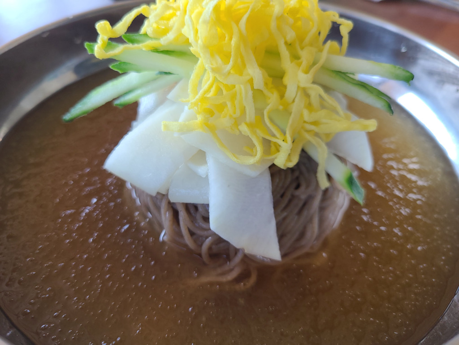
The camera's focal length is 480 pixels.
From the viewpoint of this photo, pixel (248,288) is 9 in away.
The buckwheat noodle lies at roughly 9 in from the camera.
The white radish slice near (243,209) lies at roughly 8 in from the camera.
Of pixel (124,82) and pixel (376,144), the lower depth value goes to pixel (124,82).
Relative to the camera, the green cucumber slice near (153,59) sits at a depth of 8 in.
